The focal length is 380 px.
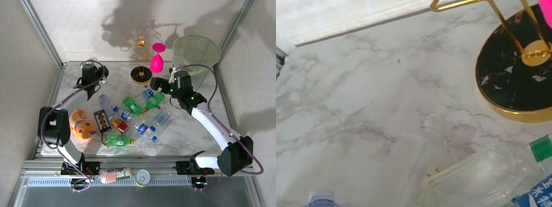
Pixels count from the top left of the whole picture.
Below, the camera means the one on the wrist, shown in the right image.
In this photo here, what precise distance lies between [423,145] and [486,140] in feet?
0.241

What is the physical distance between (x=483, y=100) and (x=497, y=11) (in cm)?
11.6

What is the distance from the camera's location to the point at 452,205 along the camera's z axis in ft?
1.102

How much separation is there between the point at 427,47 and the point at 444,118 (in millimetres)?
138

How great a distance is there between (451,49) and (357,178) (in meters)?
0.220

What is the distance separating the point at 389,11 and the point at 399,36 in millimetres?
58

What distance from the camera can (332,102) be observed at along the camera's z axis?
634mm

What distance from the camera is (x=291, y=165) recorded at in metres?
0.609

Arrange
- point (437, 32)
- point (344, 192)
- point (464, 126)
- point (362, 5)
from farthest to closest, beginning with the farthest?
point (362, 5) > point (437, 32) > point (344, 192) > point (464, 126)

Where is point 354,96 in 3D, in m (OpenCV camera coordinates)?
(-0.094, -0.011, 0.607)

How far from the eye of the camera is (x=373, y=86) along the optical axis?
1.933 feet

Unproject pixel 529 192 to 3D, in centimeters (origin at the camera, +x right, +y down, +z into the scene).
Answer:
(9.5, 7.3, 29.9)

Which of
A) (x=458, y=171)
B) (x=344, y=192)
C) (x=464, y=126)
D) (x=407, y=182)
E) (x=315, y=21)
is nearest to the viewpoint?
(x=458, y=171)

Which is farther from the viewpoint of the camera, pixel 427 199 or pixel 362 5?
pixel 362 5

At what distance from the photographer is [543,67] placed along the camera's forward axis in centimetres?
39.8

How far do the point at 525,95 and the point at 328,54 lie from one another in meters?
0.438

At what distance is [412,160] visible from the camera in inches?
15.56

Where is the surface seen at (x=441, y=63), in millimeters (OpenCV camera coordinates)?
(40, -56, 527)

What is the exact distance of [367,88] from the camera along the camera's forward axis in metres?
0.597

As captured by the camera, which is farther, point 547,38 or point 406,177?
point 547,38

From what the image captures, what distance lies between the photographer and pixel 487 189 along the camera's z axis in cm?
32.5

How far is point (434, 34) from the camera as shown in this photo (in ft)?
1.867

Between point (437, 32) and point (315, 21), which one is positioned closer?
point (437, 32)
